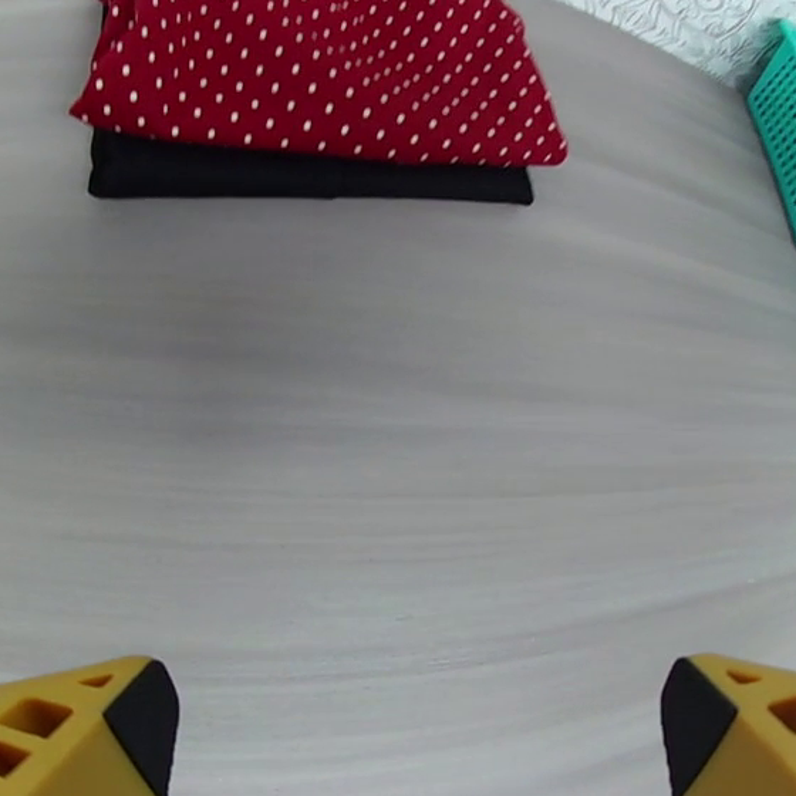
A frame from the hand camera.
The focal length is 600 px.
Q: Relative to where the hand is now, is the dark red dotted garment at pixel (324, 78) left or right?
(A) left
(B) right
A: A
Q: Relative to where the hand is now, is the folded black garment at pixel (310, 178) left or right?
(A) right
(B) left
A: B
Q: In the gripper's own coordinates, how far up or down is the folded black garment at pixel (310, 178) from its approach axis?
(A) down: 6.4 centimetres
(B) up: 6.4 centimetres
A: B
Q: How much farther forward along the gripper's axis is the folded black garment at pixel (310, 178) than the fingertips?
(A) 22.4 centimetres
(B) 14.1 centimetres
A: A
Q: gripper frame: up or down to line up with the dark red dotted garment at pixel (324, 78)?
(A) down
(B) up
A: B
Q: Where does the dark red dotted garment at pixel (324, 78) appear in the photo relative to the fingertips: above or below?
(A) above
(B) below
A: A
